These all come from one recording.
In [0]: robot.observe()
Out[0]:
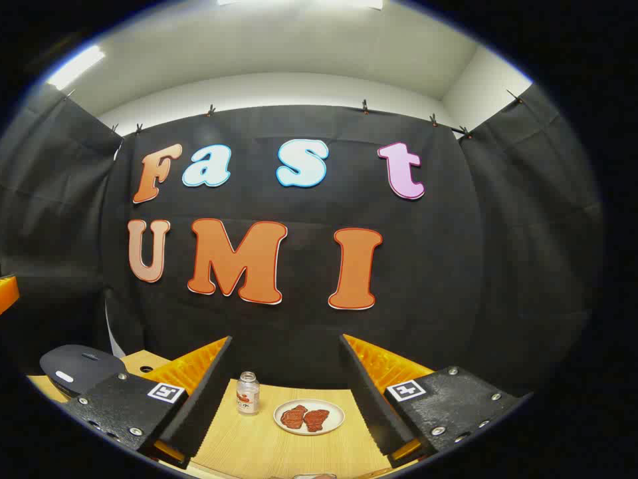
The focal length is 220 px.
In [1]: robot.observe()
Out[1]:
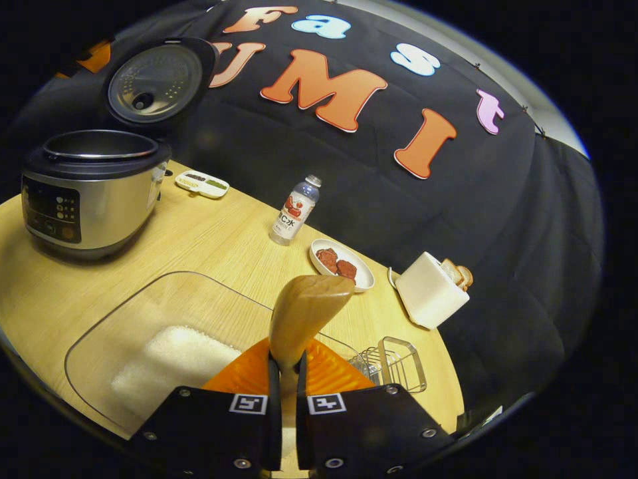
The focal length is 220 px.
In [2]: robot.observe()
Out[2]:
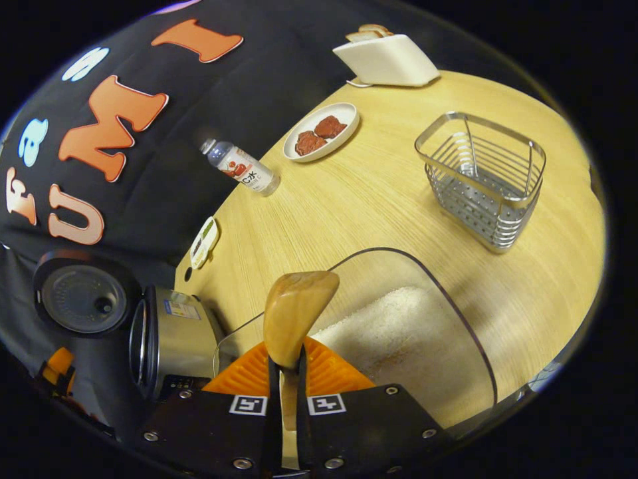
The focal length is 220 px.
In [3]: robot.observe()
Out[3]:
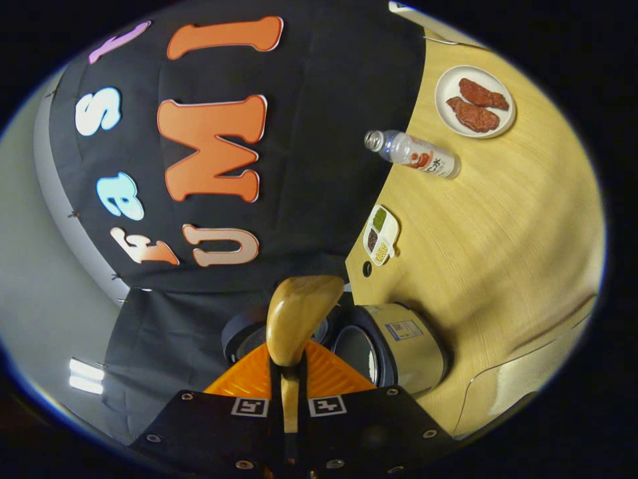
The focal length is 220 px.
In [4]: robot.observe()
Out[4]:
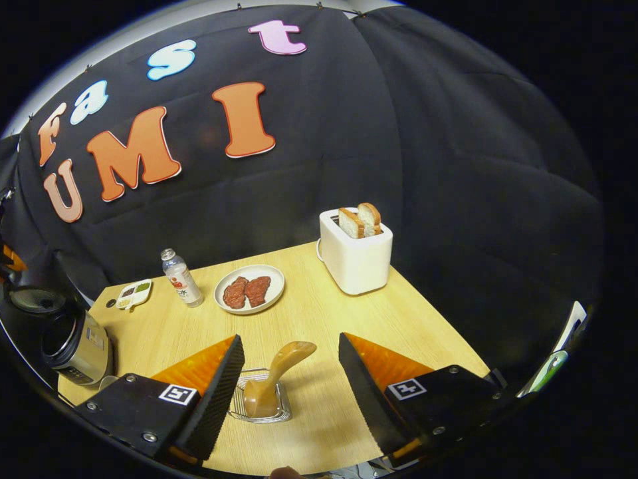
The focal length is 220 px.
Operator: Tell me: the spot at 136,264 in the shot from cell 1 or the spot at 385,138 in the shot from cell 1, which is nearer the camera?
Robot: The spot at 136,264 in the shot from cell 1
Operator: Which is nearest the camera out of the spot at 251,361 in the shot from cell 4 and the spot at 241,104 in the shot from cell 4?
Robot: The spot at 251,361 in the shot from cell 4
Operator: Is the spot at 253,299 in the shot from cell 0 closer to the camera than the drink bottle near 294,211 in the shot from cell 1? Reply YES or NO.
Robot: NO
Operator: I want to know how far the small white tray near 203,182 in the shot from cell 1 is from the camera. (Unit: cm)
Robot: 56.4cm
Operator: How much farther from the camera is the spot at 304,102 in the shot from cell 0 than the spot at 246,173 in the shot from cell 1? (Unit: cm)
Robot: 12.0cm
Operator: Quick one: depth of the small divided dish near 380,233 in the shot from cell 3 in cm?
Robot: 62.3cm
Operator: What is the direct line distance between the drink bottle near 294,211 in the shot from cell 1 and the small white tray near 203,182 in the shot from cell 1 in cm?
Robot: 33.7cm
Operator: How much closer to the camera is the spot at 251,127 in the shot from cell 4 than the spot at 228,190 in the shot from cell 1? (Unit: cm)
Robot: 11.0cm
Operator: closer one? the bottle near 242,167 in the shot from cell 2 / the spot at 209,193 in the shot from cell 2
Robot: The bottle near 242,167 in the shot from cell 2
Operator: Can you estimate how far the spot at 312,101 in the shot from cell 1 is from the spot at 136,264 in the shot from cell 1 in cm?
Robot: 70.1cm
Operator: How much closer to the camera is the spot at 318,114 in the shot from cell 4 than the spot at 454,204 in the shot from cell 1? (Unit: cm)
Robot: 11.1cm
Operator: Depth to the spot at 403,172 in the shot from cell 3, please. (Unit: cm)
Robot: 52.4cm
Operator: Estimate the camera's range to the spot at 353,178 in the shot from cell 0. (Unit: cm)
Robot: 72.8cm
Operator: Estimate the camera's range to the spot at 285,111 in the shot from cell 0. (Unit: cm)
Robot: 77.1cm
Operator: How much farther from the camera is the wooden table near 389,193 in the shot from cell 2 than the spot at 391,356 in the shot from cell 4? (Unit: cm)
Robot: 16.1cm
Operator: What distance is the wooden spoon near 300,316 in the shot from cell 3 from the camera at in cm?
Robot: 9.2cm
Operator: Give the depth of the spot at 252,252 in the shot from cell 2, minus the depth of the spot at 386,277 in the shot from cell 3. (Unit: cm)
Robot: -18.8cm
